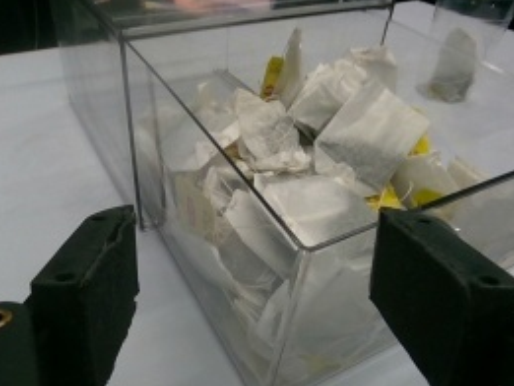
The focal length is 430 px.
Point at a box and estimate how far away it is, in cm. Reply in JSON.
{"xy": [264, 225], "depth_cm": 11.7}
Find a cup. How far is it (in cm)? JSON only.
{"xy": [479, 0], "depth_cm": 33.5}
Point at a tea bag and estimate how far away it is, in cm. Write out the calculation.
Location: (373, 132)
Edge pixels: (335, 117), (398, 164)
Size in the image = √((398 - 335)² + (164 - 117)²) = 79 px
Real size ≈ 3.8 cm
Distance = focal length · real size / size in the image = 430 · 3.8 / 79 = 20.7 cm
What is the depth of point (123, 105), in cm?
20.2
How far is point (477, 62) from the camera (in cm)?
20.8
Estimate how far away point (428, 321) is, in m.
0.074
